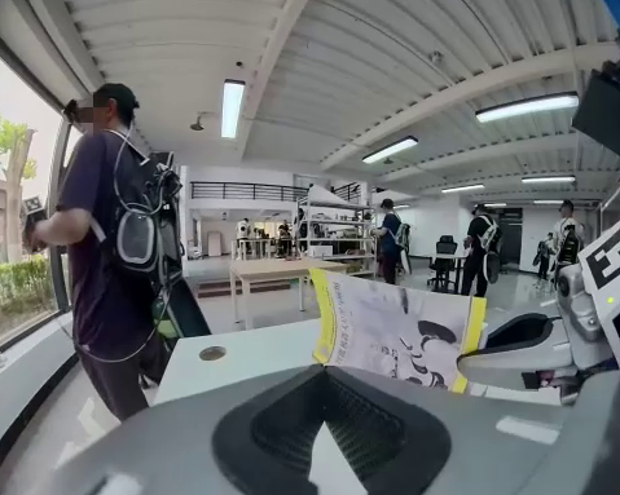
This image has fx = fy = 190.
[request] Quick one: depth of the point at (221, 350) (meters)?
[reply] About 0.363 meters.
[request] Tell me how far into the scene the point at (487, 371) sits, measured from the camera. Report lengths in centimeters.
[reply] About 10.1 centimeters.
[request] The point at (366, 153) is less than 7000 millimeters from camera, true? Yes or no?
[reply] Yes.
